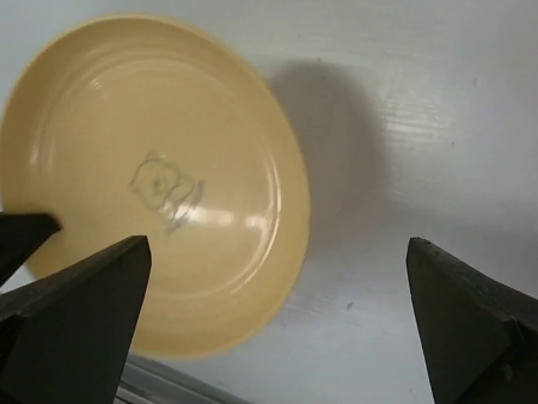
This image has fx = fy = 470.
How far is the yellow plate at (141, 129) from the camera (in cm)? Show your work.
Physical size ≈ 19.6 cm
Edge pixels: (22, 77), (292, 284)
Size in the image = √((292 − 22)² + (284 − 77)²) = 340 px
Distance from the camera = focal length × physical size / size in the image = 470 × 19.6 / 340 = 27.1 cm
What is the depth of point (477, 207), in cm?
30.4
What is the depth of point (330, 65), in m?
0.335
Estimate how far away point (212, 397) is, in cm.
40.7
